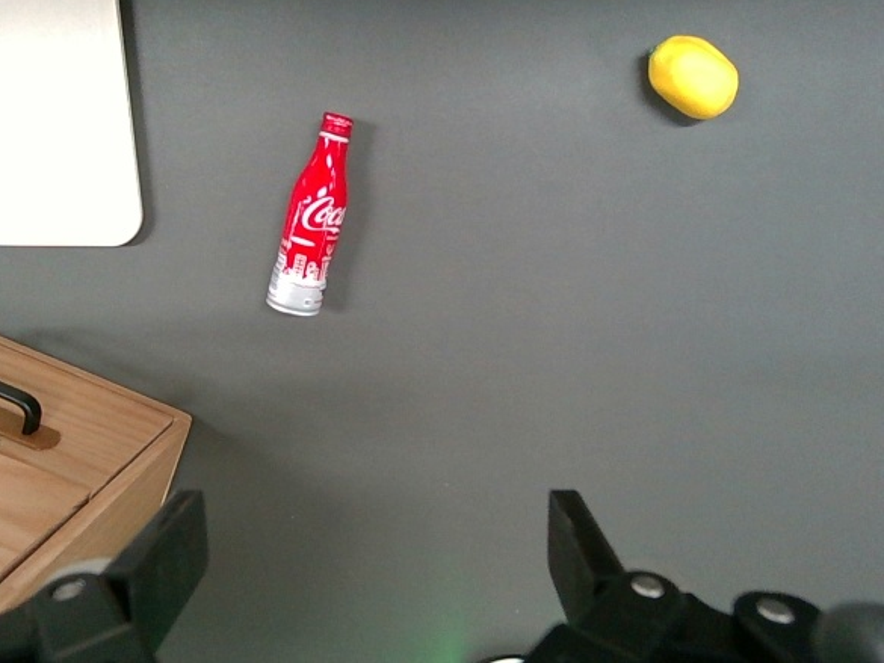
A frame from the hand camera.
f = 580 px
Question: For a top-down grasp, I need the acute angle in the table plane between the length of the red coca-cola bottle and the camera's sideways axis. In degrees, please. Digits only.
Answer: 73

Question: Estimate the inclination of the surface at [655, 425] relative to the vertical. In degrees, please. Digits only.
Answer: 90

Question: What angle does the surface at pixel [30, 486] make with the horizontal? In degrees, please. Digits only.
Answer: 86

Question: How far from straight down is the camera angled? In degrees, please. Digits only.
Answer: 16

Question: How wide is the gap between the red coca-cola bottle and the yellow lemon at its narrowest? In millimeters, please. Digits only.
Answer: 262

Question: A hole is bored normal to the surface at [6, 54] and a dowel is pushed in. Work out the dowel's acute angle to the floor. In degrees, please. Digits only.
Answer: 90

